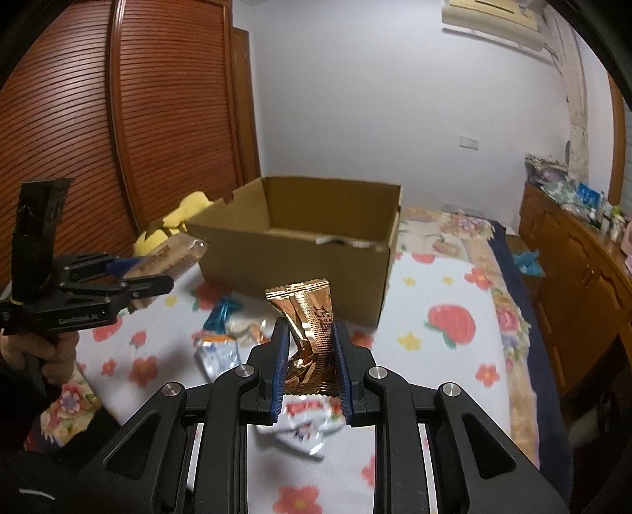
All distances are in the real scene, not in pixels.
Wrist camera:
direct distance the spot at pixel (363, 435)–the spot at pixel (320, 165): 2.234 metres.
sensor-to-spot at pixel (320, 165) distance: 2.153 metres.
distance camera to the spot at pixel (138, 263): 0.197 metres.
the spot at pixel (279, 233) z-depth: 0.551 metres.
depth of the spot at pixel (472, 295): 0.331 metres.
